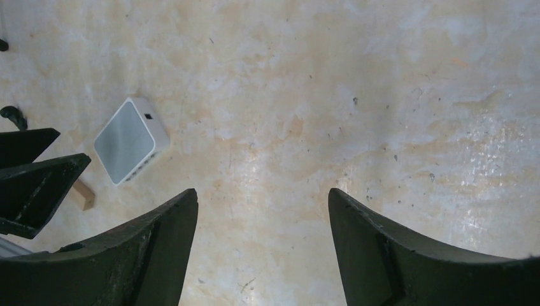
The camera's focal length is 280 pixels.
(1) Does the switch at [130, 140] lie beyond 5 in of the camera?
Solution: yes
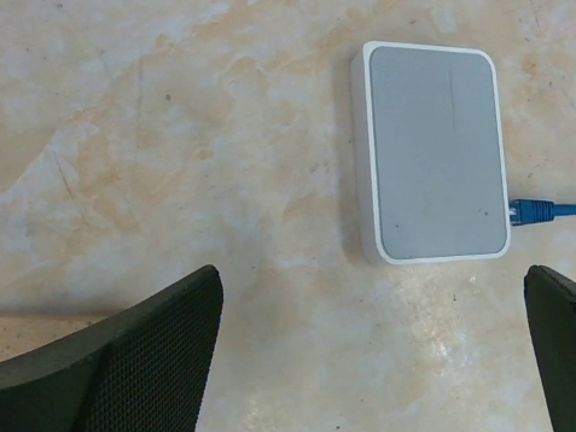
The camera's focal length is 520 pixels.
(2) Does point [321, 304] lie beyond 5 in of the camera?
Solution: yes
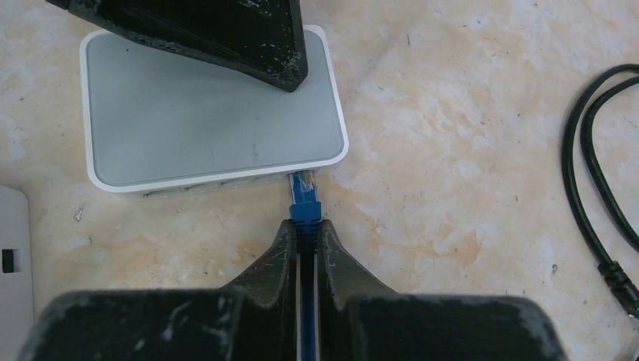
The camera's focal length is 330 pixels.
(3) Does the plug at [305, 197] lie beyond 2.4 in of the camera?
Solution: yes
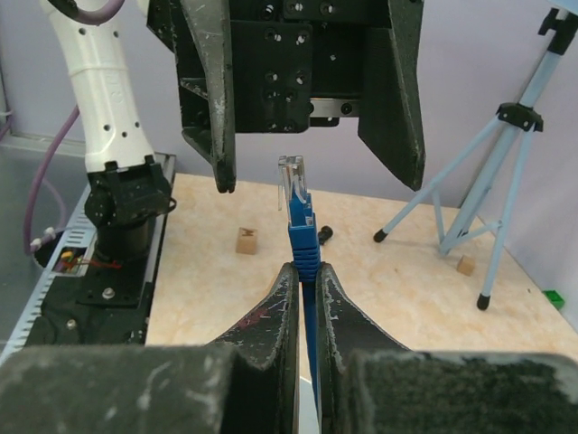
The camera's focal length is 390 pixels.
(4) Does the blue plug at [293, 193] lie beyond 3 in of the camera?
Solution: yes
